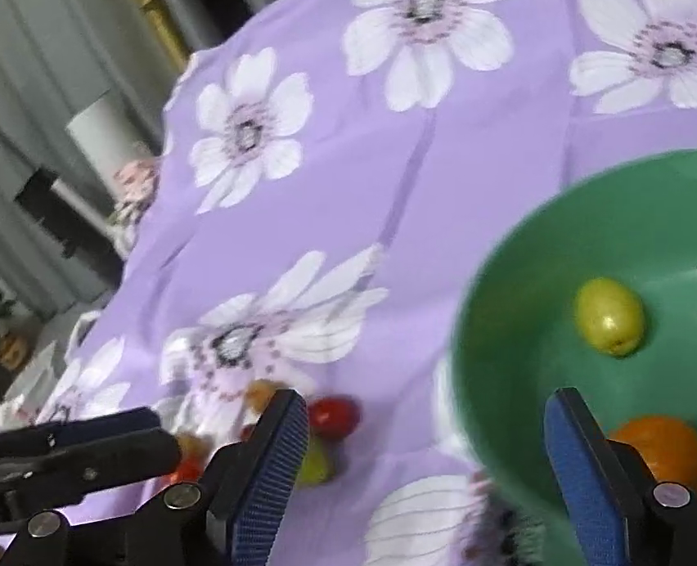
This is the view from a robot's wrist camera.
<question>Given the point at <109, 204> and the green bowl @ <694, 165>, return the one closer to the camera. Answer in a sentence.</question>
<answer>Of the point at <109, 204> and the green bowl @ <694, 165>, the one in front from the camera's view is the green bowl @ <694, 165>.</answer>
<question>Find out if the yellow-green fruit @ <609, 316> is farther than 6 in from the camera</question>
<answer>yes</answer>
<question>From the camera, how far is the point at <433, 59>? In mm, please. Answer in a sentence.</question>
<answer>Along the camera's viewing axis, the point at <433, 59> is 567 mm out.</answer>
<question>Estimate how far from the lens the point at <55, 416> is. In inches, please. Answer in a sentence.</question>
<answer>Along the camera's viewing axis, the point at <55, 416> is 20.5 in out.</answer>
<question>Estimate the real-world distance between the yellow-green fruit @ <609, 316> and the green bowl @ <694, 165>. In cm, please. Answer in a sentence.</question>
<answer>Between the yellow-green fruit @ <609, 316> and the green bowl @ <694, 165>, the distance is 9.3 cm.</answer>
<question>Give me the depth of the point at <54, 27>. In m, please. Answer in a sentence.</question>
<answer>The camera sees the point at <54, 27> at a depth of 1.202 m.</answer>
